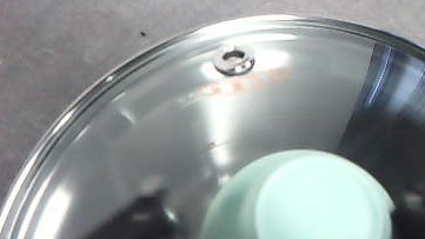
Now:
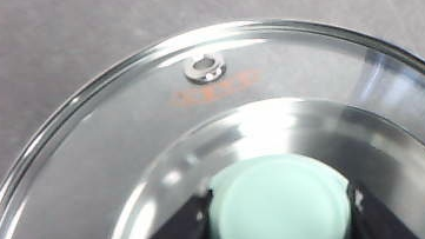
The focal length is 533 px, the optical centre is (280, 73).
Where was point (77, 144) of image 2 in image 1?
moved
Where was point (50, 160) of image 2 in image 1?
moved
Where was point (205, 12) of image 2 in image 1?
out of view
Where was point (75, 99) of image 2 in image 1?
moved
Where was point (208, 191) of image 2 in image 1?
moved
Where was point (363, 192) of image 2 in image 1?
on the gripper
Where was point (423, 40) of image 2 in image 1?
out of view
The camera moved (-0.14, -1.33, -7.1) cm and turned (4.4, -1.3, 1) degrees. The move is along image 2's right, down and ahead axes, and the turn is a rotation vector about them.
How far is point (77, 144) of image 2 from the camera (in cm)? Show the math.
In image 1: it moved, so can't triangulate
Depth ≈ 15.5 cm
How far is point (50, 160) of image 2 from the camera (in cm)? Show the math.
In image 1: it moved, so can't triangulate
Depth ≈ 15.3 cm
